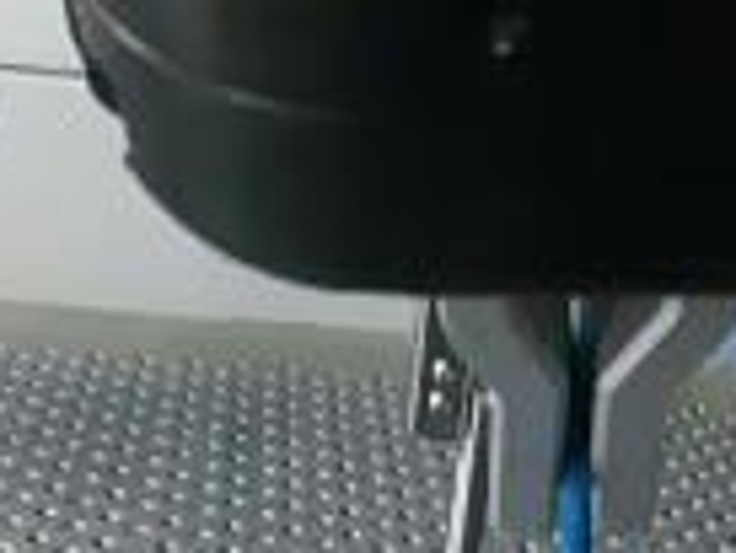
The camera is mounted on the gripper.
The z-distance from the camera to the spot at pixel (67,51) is 121 centimeters.
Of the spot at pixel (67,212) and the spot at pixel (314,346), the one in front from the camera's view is the spot at pixel (314,346).
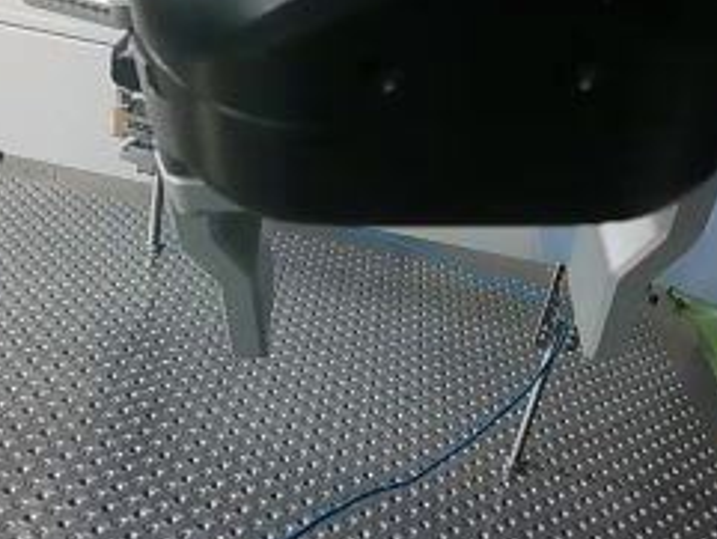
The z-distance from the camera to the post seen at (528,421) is 66 centimeters.
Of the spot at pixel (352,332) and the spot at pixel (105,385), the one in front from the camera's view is the spot at pixel (105,385).
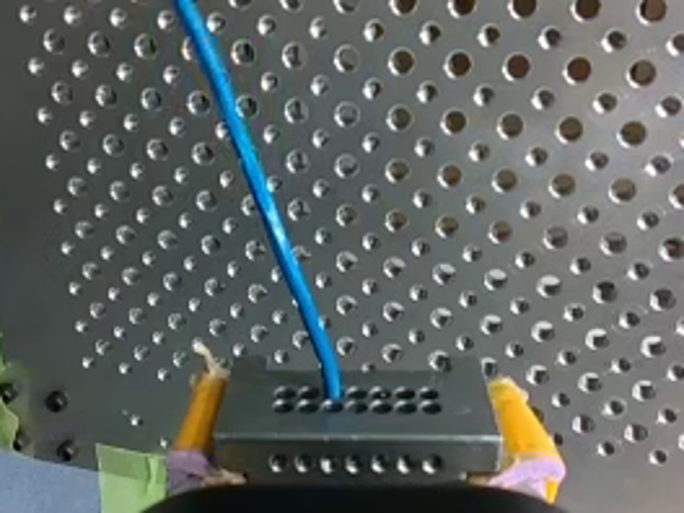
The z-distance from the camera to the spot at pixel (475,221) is 29 centimeters.
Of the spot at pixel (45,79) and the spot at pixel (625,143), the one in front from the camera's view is the spot at pixel (625,143).
